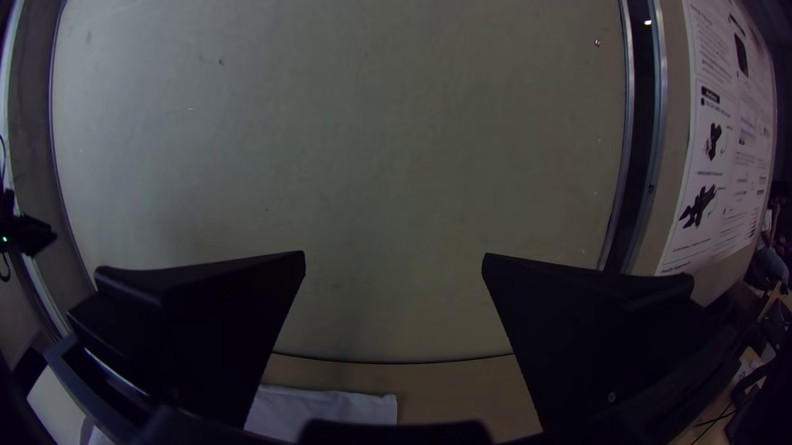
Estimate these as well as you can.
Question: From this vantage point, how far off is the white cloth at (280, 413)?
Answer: 34.4 cm

